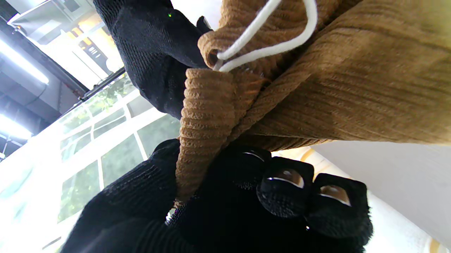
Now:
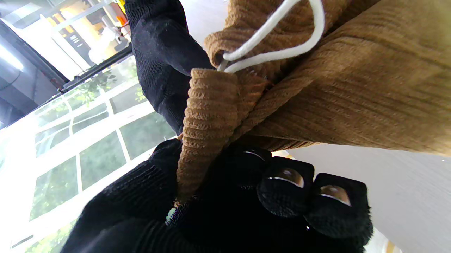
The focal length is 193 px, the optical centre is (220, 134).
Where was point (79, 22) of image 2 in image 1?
[96, 34]
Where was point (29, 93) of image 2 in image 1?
[55, 105]
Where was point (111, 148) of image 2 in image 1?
[130, 151]
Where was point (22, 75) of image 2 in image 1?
[48, 88]
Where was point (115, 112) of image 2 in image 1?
[132, 116]
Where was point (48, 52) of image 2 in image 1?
[69, 64]
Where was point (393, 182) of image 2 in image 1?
[437, 172]
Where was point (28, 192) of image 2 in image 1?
[55, 196]
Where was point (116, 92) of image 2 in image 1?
[133, 96]
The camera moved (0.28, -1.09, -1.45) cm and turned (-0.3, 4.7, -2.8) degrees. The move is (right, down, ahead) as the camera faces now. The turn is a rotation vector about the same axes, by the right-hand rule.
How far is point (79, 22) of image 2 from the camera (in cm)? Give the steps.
In image 1: (96, 34)
Lens distortion: small
Corrected for the turn = (96, 34) rotated by (0.3, -4.7, 2.8) degrees = (77, 20)
Shift in x = 77 - 79 = -2 px, too small to triangulate
Estimated depth: about 239.7 cm
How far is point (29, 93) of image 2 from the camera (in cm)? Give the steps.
In image 1: (55, 105)
Lens distortion: small
Corrected for the turn = (55, 105) rotated by (0.3, -4.7, 2.8) degrees = (27, 93)
Shift in x = 27 - 29 = -2 px, too small to triangulate
Estimated depth: about 327.3 cm
